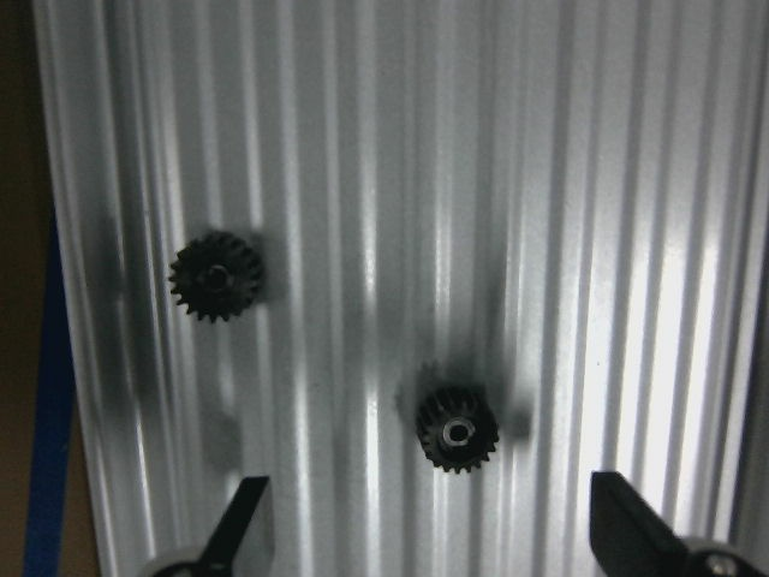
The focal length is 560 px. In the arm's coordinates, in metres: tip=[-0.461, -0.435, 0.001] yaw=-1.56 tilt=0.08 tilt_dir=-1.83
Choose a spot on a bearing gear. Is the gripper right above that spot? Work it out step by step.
Bearing gear: pixel (218, 277)
Spot straight below the gripper: (426, 482)
Error right in the picture ≈ -0.052 m
Error up in the picture ≈ 0.065 m
Picture right, in the arm's axes = (cos(yaw), sin(yaw)) = (cos(-1.56), sin(-1.56)) = (0.011, -1.000)
Picture up, in the arm's axes = (-sin(yaw), cos(yaw)) = (1.000, 0.011)
Move = error right * picture right + error up * picture up = -0.052 * (0.011, -1.000) + 0.065 * (1.000, 0.011) = (0.064, 0.053) m
New position = tip + move = (-0.461, -0.435) + (0.064, 0.053) = (-0.397, -0.382) m
Distance to move = sqrt(0.064^2 + 0.053^2) = 0.083 m
Lined up (within 0.02 m)? 0.083 >= 0.02, so no
